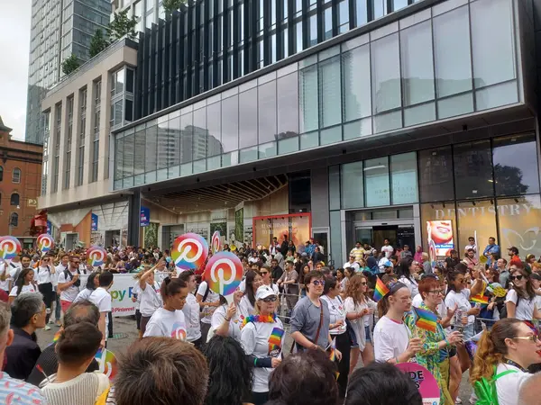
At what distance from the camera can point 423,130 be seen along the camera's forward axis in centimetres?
1723

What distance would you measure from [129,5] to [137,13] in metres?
1.66

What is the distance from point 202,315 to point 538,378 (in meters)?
5.66

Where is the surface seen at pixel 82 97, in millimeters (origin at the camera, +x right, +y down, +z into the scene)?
(-19942, -11143, 42469)

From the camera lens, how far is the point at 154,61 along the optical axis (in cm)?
3519

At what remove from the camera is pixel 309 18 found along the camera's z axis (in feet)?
77.0

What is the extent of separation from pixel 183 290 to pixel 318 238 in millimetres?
18285

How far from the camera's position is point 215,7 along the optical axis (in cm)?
3005

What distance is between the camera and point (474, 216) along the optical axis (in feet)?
56.8

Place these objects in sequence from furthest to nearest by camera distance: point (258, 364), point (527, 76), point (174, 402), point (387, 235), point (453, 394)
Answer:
1. point (387, 235)
2. point (527, 76)
3. point (453, 394)
4. point (258, 364)
5. point (174, 402)

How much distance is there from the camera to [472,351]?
5.07 metres

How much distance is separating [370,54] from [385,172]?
5625 mm

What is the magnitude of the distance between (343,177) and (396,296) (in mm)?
17884

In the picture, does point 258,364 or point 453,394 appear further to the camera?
point 453,394

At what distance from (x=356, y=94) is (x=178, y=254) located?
14.0 m

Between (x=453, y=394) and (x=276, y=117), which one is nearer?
(x=453, y=394)

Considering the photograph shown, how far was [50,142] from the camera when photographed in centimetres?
4672

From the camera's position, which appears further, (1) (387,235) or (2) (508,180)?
(1) (387,235)

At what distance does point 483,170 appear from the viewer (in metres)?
17.3

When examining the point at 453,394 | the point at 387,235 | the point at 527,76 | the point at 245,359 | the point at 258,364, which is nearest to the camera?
the point at 245,359

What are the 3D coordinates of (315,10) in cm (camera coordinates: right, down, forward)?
(258, -1114, 2317)

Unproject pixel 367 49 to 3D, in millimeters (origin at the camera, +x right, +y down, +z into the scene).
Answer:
(4411, -6955, 18219)

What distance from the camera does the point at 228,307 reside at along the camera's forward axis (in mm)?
4297
